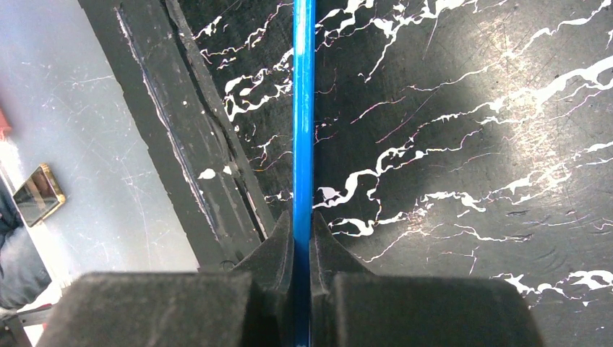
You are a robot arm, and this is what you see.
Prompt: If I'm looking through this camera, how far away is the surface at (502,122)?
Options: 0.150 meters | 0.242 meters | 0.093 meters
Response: 0.242 meters

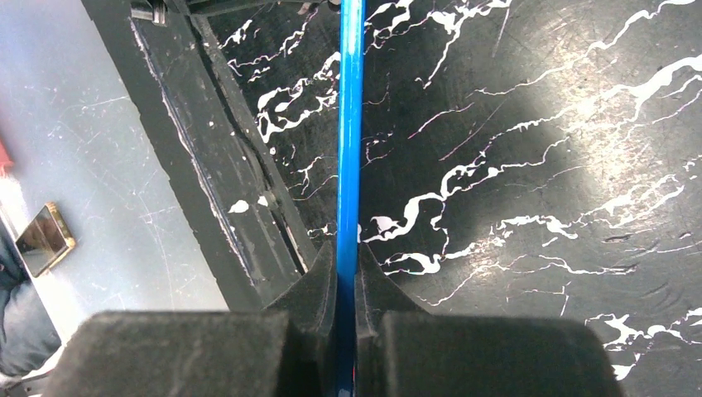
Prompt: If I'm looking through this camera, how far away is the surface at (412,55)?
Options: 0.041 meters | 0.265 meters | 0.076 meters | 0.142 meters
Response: 0.265 meters

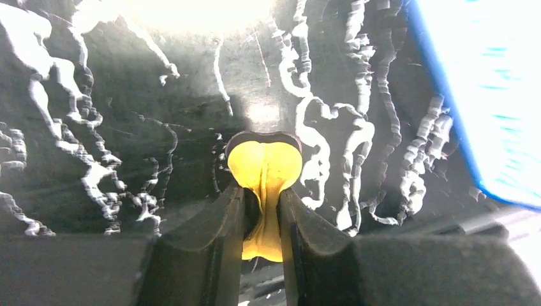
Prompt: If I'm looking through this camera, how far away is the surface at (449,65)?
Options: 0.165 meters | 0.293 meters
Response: 0.165 meters

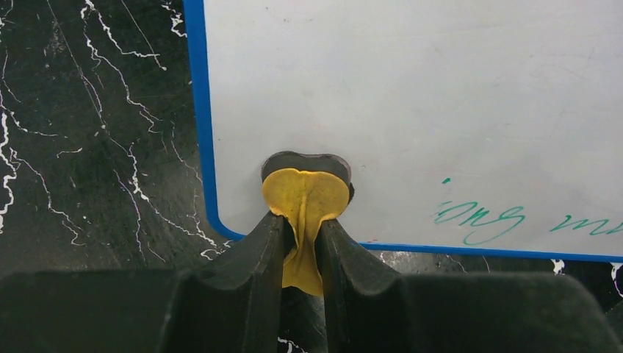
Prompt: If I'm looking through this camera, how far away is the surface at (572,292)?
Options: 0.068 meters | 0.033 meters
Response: 0.033 meters

